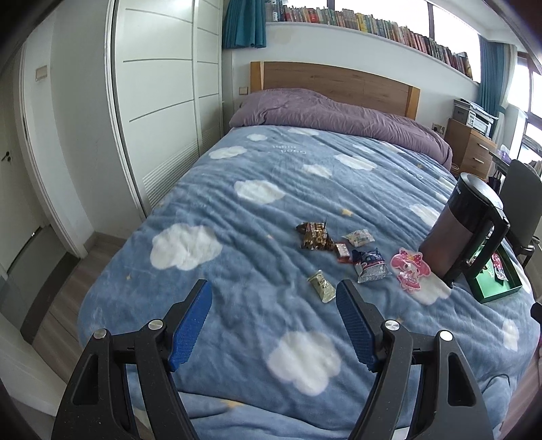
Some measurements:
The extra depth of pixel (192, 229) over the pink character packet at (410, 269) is 10.6 cm.
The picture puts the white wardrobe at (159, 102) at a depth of 83.6 cm.
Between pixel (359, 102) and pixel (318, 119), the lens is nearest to pixel (318, 119).
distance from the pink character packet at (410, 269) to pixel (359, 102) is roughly 171.0 cm
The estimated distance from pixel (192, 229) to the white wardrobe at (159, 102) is 85.5 cm.
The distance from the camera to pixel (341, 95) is 148.7 cm.
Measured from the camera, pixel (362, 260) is 38.7 cm away.
